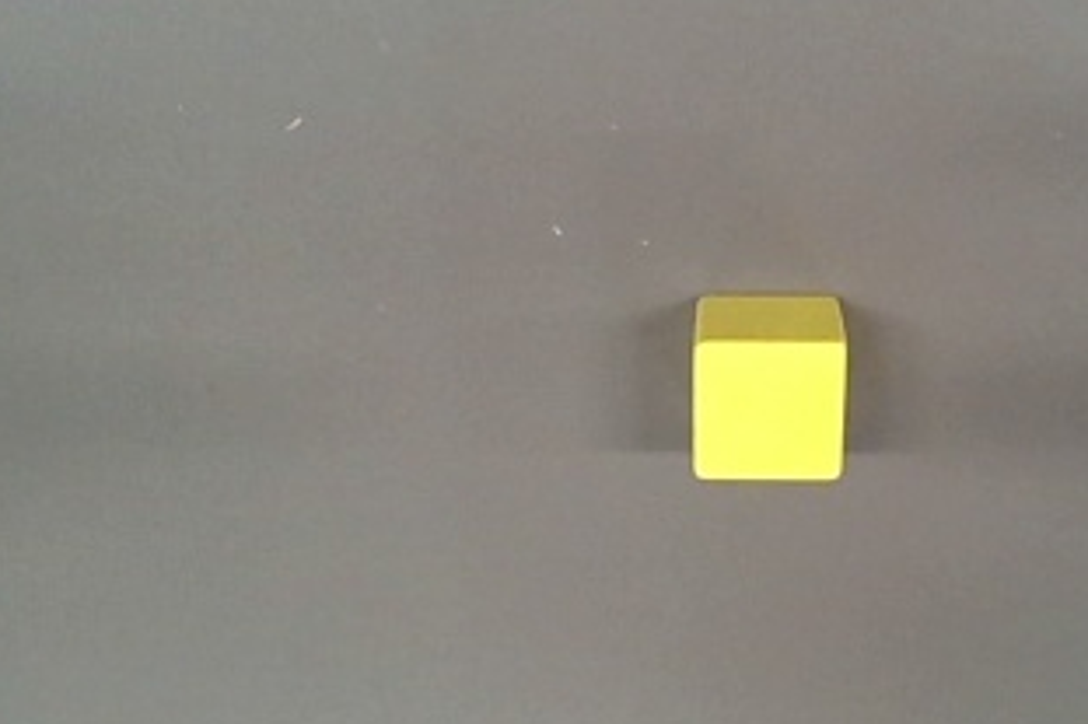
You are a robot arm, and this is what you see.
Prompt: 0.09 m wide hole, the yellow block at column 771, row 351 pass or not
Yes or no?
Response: Yes

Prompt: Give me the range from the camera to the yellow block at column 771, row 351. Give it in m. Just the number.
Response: 0.434

